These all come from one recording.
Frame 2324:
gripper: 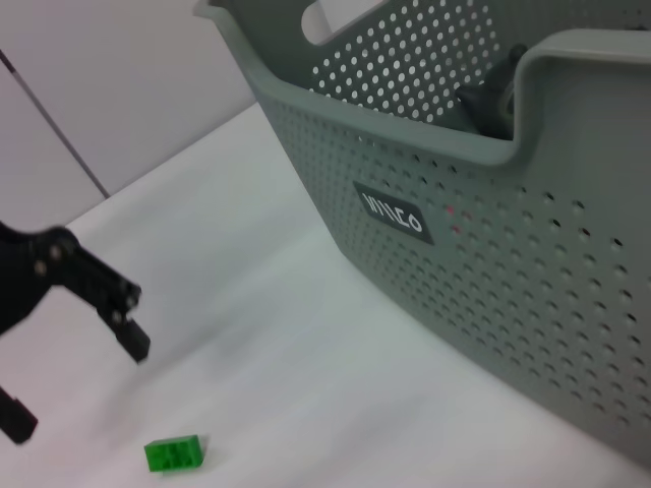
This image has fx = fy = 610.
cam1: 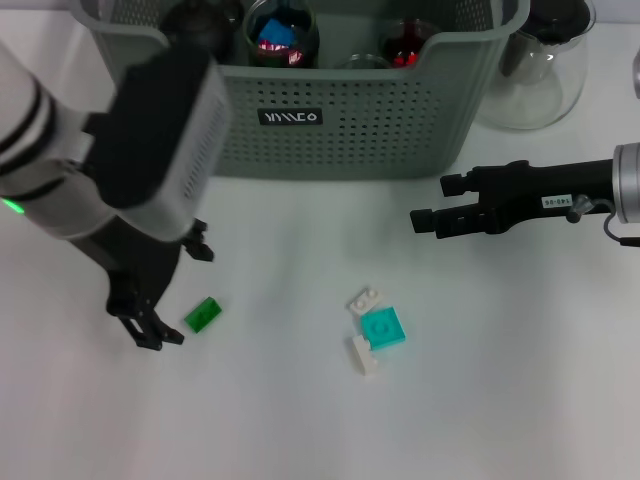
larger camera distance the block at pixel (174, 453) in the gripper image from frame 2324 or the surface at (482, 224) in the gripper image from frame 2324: The block at pixel (174, 453) in the gripper image from frame 2324.
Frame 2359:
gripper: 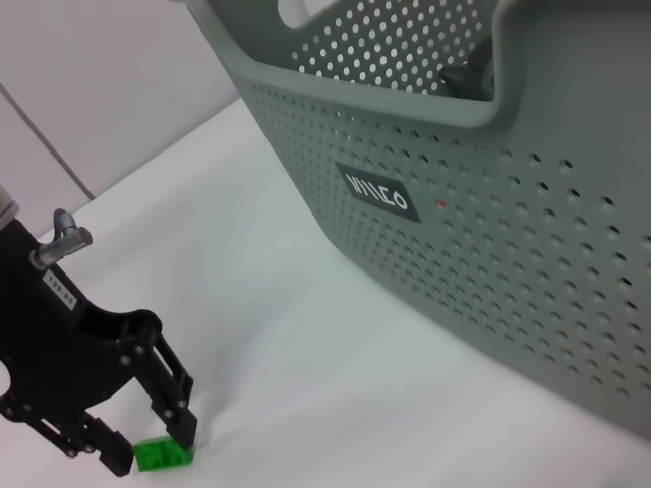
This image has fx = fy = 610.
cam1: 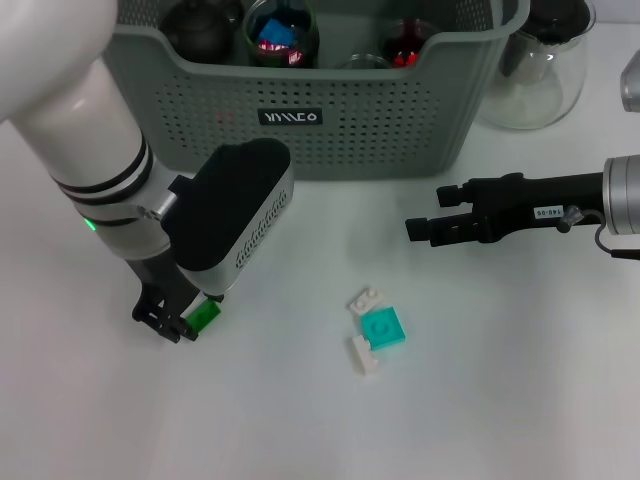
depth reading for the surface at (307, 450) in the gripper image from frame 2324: 33.1 cm.
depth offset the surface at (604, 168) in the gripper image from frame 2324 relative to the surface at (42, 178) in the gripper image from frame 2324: -53.5 cm.
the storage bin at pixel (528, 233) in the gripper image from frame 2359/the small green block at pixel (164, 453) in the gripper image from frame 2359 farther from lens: The small green block.
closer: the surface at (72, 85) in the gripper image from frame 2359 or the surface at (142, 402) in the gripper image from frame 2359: The surface at (142, 402) in the gripper image from frame 2359.
